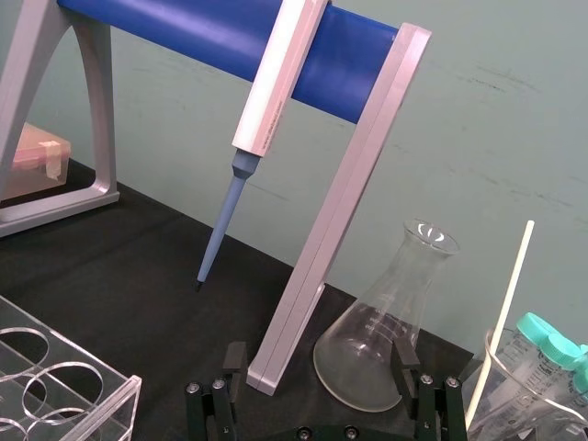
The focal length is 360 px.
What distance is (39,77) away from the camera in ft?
0.956

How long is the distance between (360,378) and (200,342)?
0.432 feet

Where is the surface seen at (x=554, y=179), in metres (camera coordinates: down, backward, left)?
(-0.071, -0.541, -0.387)

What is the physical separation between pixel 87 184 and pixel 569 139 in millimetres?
669

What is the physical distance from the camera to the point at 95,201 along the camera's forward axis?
0.409 meters

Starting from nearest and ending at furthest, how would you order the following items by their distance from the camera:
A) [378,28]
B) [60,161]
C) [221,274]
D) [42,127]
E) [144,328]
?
[378,28] < [144,328] < [221,274] < [60,161] < [42,127]

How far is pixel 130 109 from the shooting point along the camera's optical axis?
76.3 cm

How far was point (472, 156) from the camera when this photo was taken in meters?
0.567

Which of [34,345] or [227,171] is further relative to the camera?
[227,171]

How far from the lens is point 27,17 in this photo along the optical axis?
0.908ft

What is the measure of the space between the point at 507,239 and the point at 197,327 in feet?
1.687

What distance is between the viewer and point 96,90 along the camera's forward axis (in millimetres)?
360

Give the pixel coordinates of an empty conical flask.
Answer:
[390,340]

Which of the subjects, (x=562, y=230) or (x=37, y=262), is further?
(x=562, y=230)

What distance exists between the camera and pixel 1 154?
29.0 centimetres

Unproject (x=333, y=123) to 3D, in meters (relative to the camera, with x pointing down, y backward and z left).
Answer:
(-0.178, -0.626, -0.063)

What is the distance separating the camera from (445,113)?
561 mm

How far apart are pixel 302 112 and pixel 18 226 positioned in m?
0.453
